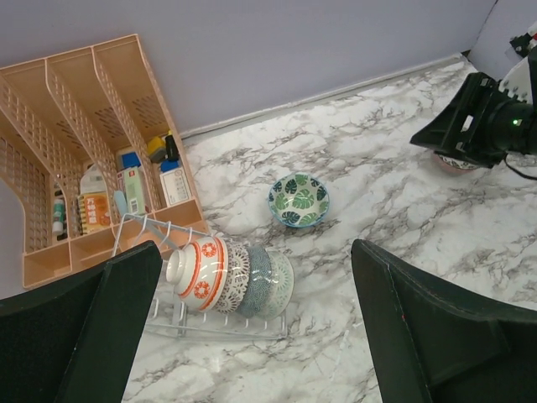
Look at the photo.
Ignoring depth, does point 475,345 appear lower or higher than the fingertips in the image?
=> Lower.
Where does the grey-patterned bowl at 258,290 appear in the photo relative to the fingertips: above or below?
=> Below.
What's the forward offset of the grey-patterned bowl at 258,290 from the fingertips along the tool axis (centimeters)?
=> Approximately 13.3 cm.
